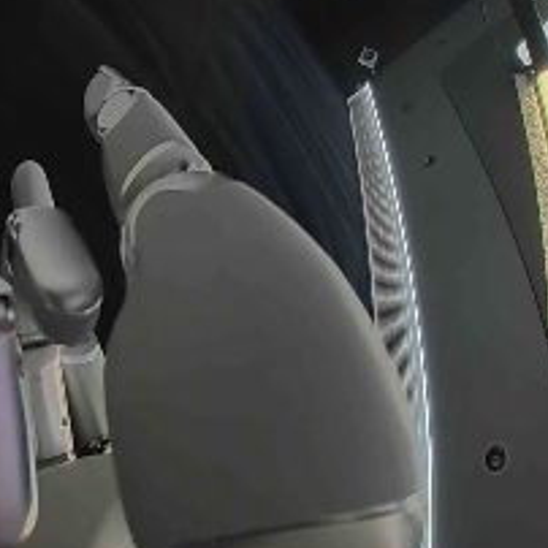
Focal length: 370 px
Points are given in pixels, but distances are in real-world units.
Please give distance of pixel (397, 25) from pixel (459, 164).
5 ft

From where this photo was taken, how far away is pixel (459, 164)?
6 ft

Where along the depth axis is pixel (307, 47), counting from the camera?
9 ft

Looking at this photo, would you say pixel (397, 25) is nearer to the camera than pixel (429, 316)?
No

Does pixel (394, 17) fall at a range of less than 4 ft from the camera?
No

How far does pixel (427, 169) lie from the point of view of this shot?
7 ft

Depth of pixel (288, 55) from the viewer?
7 ft

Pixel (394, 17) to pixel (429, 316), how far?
7 ft

